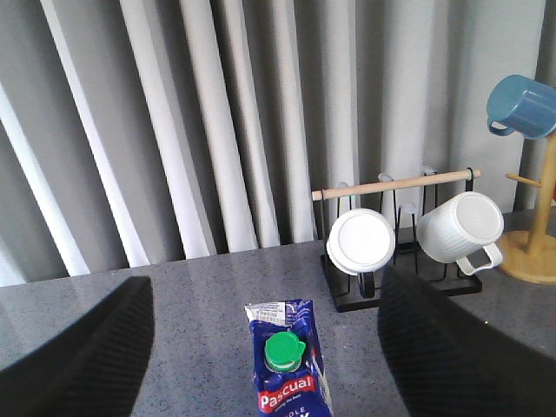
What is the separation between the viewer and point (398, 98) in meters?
0.70

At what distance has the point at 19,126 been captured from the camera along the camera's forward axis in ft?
2.16

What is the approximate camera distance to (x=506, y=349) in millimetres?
75

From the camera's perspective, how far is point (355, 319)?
63.9 centimetres

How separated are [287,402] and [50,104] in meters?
0.58

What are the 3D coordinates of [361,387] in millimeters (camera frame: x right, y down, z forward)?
(105, 249, 540)

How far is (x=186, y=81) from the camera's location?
2.272 feet

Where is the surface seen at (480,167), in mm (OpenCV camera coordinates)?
(370, -41, 785)

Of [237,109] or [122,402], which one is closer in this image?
[122,402]

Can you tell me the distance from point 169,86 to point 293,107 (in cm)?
19.6

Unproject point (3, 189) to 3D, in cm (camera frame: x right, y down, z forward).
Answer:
(-47.7, 0.1, 74.4)

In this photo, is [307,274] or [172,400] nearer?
[172,400]

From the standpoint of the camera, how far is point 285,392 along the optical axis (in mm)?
361

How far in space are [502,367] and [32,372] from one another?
0.08 meters

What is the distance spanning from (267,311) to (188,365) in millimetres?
270

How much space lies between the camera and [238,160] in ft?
2.42

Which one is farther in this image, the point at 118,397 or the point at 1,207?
the point at 1,207

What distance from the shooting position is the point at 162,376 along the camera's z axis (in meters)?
0.59

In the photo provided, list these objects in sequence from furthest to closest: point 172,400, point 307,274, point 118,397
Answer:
point 307,274 > point 172,400 > point 118,397

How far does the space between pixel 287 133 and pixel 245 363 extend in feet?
1.19

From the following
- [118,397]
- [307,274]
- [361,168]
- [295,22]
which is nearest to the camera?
[118,397]

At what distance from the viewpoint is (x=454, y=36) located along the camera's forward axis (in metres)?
0.69

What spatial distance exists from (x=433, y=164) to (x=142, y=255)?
0.58 m
